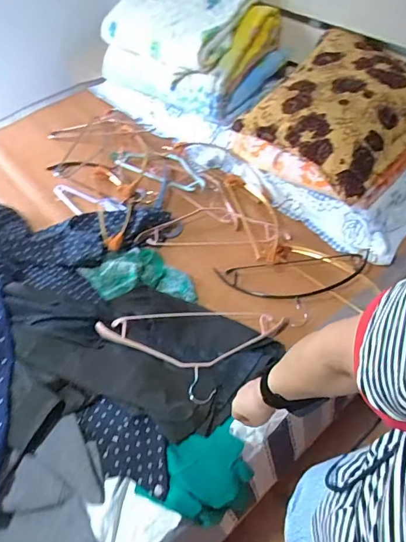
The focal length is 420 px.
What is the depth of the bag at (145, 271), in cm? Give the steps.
Endpoints: (78, 273), (188, 276)
Actual size: about 29.2 cm
Size in the image = sqrt((188 - 78)^2 + (276 - 273)^2) = 110 px
Depth = focal length * actual size / size in the image = 420 * 29.2 / 110 = 111.5 cm
